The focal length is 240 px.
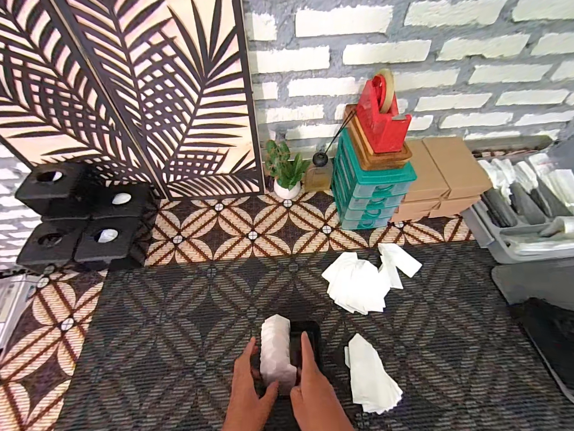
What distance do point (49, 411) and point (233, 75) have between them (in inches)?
30.46

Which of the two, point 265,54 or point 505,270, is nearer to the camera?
point 265,54

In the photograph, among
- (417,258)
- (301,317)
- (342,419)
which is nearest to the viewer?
(342,419)

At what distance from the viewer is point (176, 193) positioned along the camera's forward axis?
0.770 meters

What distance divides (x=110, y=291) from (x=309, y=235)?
0.534 m

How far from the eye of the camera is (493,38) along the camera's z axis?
0.543m

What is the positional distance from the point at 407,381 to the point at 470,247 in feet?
1.308

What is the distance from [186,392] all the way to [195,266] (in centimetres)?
27.5

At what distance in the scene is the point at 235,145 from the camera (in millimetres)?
645

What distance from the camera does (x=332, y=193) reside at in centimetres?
77.9

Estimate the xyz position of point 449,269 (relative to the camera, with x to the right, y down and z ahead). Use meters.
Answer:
(0.425, 0.141, 0.639)

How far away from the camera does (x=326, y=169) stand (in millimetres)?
780

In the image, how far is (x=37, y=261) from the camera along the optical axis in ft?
2.092

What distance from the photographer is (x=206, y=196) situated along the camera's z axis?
0.773 meters

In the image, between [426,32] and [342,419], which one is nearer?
[342,419]

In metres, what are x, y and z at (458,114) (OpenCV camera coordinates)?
(0.491, -0.289, 0.699)

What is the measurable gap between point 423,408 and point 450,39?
2.516ft

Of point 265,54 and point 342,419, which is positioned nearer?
point 342,419

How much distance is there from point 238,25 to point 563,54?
2.489 feet

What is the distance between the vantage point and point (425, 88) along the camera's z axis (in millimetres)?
617

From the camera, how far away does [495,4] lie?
49.3 centimetres

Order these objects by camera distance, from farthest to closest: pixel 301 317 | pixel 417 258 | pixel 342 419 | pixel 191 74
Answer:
pixel 417 258
pixel 301 317
pixel 191 74
pixel 342 419

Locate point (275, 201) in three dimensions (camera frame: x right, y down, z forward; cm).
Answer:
(-3.6, -4.3, 77.3)
